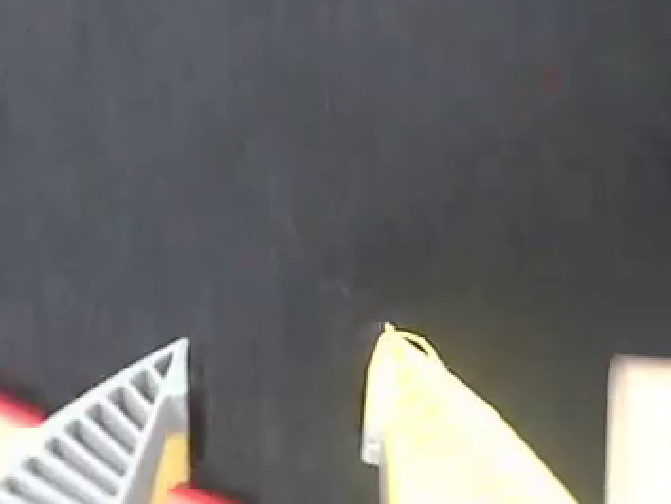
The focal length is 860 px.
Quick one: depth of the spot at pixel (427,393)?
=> 12.2 cm.
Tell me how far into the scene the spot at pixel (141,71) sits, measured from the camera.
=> The depth is 18.4 cm.
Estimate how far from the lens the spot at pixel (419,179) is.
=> About 18.7 cm from the camera.
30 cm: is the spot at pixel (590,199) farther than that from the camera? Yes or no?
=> No.
